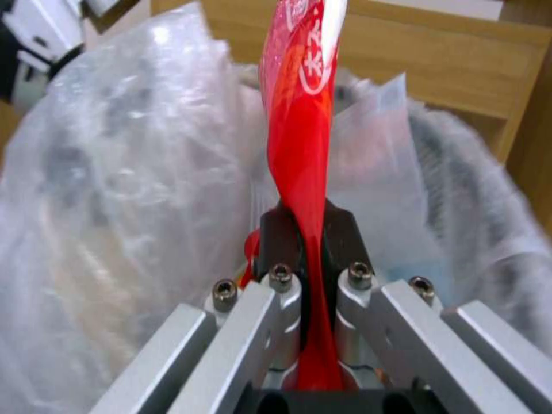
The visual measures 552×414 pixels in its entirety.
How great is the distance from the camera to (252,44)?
1.373 ft

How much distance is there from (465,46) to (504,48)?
4.9cm

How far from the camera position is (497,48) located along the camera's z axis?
0.382m

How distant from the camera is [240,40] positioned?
0.420 meters

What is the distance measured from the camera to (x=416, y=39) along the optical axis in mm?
392

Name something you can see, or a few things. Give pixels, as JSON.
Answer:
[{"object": "red wrapper", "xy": [301, 144]}]

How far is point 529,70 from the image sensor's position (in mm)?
383

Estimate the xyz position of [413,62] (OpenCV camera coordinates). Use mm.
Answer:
(196, -157, 400)

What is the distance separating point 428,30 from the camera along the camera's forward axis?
0.387 m

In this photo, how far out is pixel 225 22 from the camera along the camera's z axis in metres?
0.415

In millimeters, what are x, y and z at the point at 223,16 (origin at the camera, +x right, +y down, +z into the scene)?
(-79, -213, 413)

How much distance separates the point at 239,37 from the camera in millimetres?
419

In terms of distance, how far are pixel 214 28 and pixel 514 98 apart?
1.451 feet
